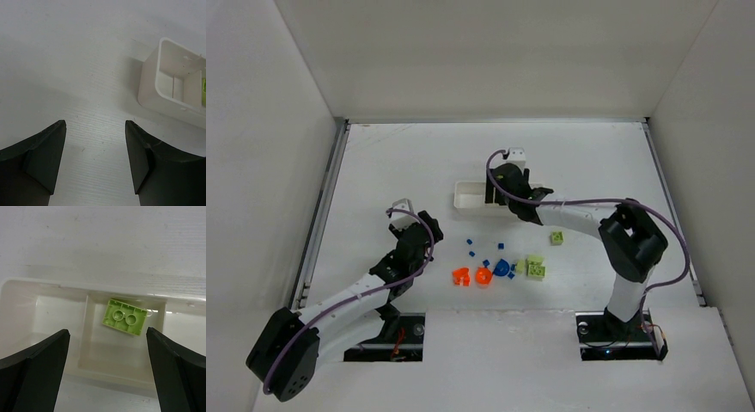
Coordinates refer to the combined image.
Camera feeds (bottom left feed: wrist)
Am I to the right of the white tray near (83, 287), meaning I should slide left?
Yes

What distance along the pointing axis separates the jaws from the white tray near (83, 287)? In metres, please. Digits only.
0.045

